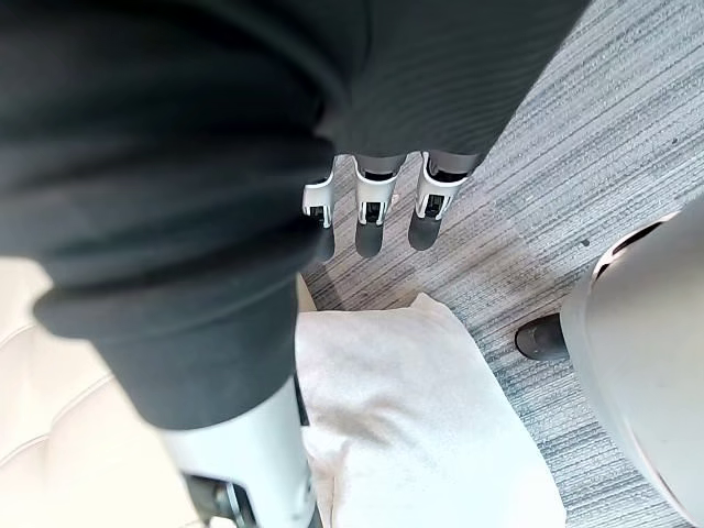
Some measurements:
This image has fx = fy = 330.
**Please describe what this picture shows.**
The picture shows dark robotic hand parts with grey-tipped fingers above a striped grey carpet, with a white cushion-like item below, a cream padded surface at the left and a smooth pale object at the right.

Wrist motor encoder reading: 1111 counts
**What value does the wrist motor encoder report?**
The wrist motor encoder reports 1111 counts.

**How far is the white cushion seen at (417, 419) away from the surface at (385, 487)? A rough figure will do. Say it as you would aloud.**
eight centimetres

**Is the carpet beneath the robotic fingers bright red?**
No, the carpet is grey with a streaked pattern.

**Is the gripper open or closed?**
The visible fingers appear extended, so the gripper appears to be open.

